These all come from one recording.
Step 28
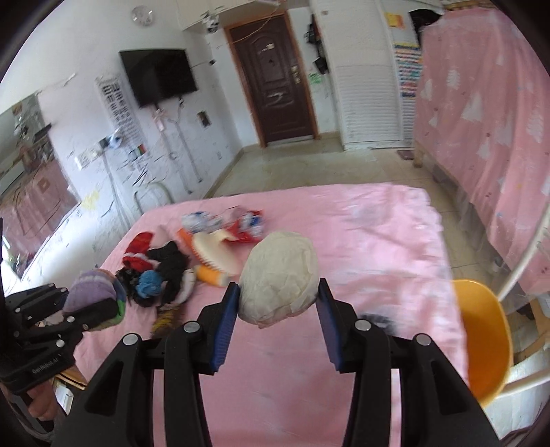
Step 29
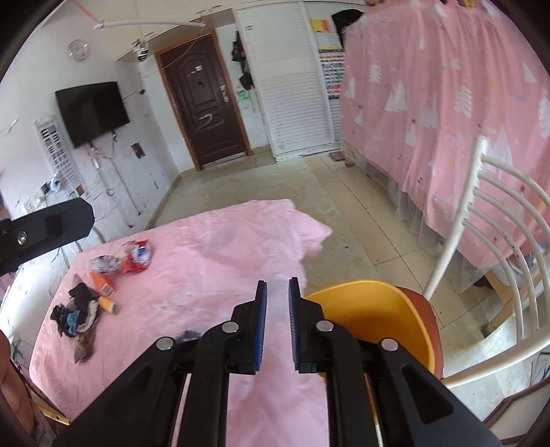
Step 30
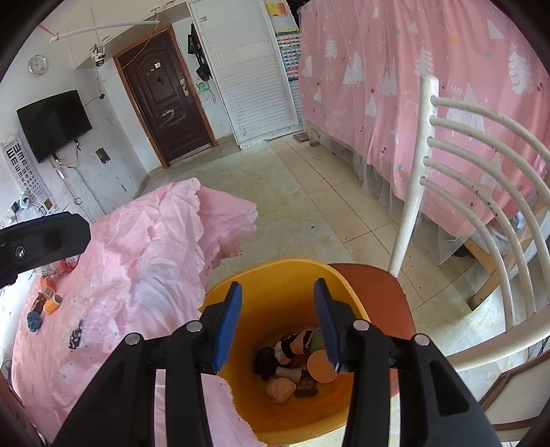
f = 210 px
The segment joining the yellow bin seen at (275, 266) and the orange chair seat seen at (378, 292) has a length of 0.28 m.
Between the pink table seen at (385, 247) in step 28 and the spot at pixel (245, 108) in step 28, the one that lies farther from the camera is the spot at pixel (245, 108) in step 28.
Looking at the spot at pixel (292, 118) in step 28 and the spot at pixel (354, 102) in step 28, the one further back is the spot at pixel (292, 118) in step 28.
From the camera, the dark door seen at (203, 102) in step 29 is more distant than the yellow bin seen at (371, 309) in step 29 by 2.06 m.
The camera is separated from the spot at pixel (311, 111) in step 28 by 2.53 m.
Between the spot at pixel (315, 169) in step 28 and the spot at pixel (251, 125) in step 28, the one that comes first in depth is the spot at pixel (315, 169) in step 28.
